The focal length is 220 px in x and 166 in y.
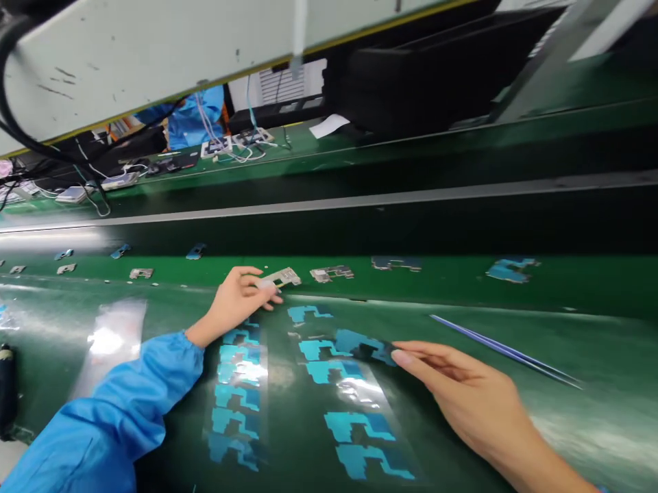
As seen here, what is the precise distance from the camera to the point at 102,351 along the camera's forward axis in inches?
11.02

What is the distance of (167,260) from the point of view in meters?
0.471

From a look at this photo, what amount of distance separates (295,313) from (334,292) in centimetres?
9.1

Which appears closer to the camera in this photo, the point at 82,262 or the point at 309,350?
the point at 309,350

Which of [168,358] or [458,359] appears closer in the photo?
[168,358]

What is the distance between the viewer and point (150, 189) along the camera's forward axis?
765 millimetres

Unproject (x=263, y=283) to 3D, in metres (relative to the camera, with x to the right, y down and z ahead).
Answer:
(-0.092, 0.080, 0.362)

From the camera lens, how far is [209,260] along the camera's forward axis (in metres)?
0.489

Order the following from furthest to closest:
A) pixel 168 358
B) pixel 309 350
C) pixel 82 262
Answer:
pixel 82 262 → pixel 309 350 → pixel 168 358

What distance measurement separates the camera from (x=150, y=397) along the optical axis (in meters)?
0.208

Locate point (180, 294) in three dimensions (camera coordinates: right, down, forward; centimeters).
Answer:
(-28.7, 14.1, 39.7)

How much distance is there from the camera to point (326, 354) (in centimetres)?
37.4

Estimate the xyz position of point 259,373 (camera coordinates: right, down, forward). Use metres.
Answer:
(-0.091, 0.259, 0.331)

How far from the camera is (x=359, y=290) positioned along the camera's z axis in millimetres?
469

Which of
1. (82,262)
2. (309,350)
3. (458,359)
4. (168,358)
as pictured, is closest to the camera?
(168,358)

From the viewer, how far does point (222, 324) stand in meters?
0.291

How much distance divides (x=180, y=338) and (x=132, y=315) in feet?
0.637

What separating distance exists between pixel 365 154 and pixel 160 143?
139.1cm

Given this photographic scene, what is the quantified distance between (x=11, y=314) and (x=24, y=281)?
0.160 m

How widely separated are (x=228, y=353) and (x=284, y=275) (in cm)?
20.1

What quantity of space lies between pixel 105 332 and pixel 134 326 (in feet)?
0.245

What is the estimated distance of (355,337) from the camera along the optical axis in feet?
1.043
